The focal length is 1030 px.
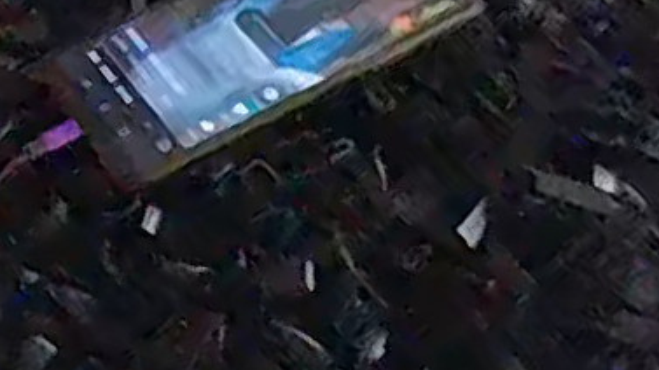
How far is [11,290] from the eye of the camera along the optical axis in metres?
0.356

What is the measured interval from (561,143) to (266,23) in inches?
4.75

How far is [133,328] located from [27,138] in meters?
0.090

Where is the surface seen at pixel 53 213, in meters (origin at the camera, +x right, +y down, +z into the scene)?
(-0.100, 0.011, 0.365)

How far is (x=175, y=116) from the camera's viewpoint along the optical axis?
377mm

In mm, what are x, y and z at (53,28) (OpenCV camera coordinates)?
(-114, -64, 410)

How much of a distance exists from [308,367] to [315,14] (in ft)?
0.480

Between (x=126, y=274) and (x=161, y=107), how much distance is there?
0.067 meters

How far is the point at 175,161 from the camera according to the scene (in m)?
0.369

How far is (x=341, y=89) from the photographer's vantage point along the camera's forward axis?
391 millimetres

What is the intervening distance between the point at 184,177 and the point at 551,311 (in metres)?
0.133

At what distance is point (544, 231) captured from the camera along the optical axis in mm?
370

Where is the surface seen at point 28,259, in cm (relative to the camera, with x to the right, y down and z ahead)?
(-10.8, 2.7, 35.9)

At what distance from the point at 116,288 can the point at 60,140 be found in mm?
64

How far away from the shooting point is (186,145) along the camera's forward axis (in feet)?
1.220

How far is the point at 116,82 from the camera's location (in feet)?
1.254

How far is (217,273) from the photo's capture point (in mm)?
353

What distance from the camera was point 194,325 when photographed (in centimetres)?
34.1

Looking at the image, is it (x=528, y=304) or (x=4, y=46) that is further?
(x=4, y=46)
